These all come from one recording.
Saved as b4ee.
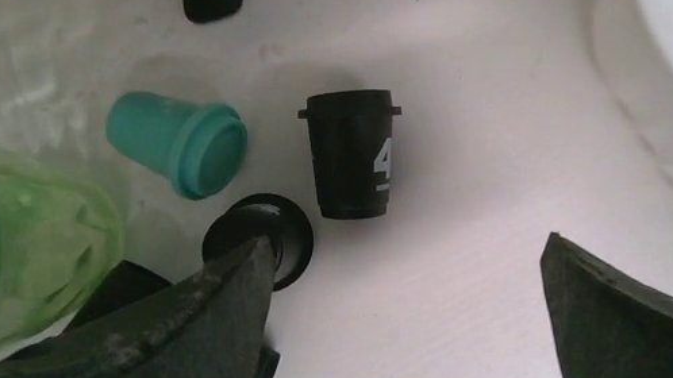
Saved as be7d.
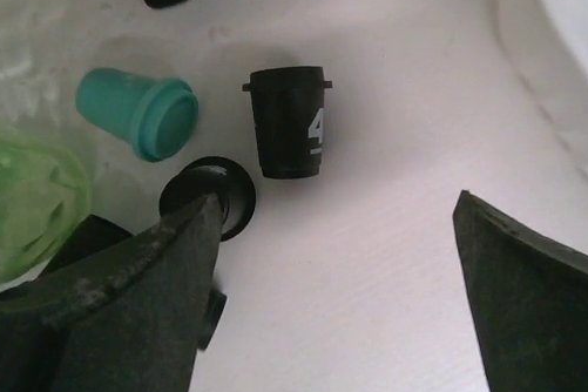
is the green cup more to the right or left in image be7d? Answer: left
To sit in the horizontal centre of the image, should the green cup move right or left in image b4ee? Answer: right
